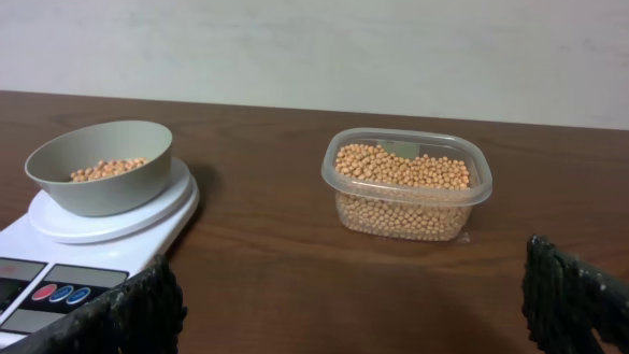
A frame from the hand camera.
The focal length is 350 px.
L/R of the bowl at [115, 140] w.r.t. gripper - Left
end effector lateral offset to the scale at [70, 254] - 234 millimeters left
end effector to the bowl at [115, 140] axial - 280 millimeters
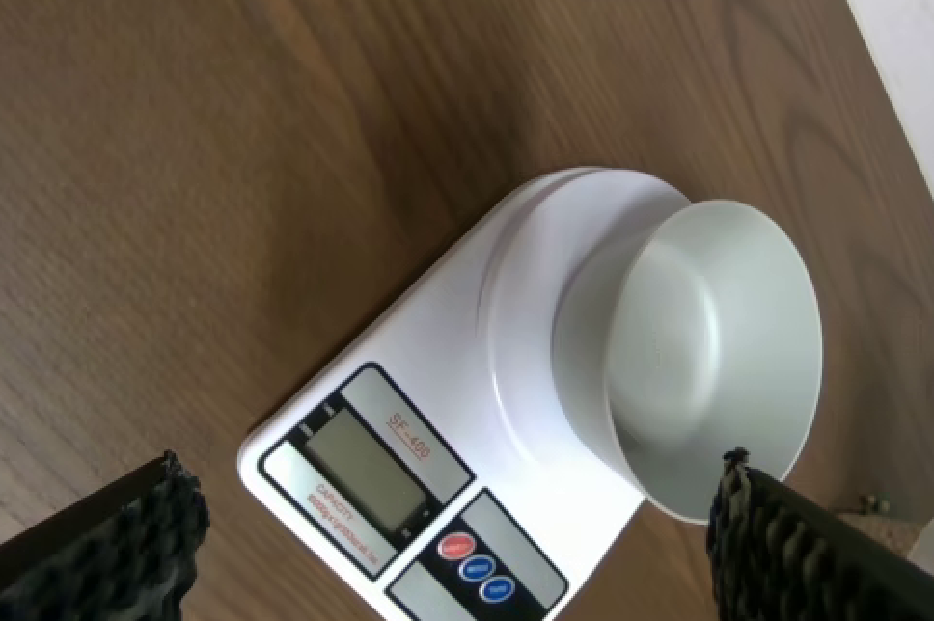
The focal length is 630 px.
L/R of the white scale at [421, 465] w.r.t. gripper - Left
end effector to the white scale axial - 117 millimeters
